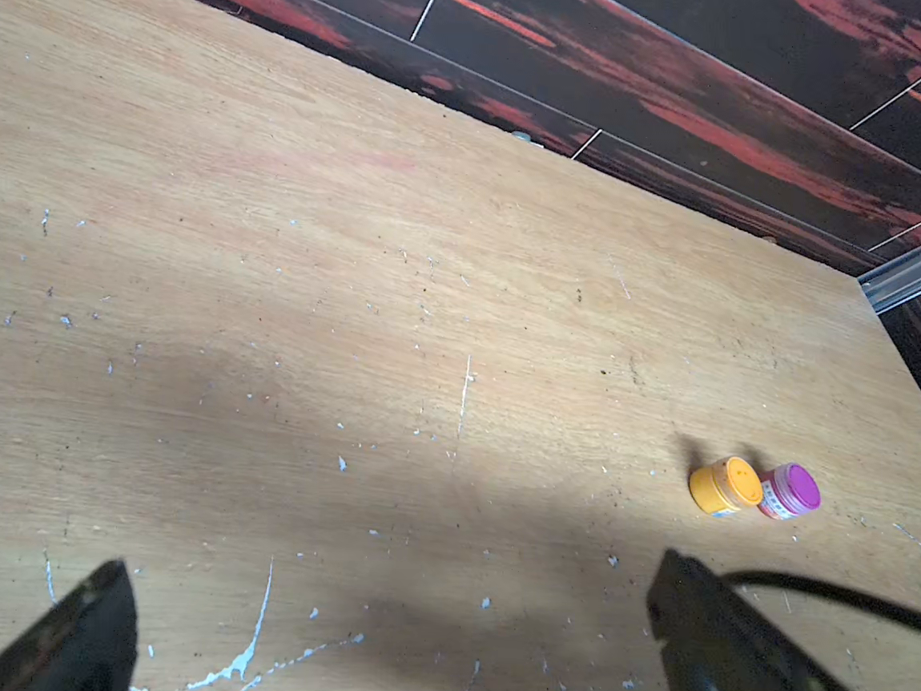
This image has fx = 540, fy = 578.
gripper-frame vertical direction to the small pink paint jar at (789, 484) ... down
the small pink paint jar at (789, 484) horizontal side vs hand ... right
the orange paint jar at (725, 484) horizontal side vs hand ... right
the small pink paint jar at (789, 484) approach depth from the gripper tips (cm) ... 23
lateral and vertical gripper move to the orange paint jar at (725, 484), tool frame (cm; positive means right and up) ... (24, -20)
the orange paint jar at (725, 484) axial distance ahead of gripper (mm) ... 215
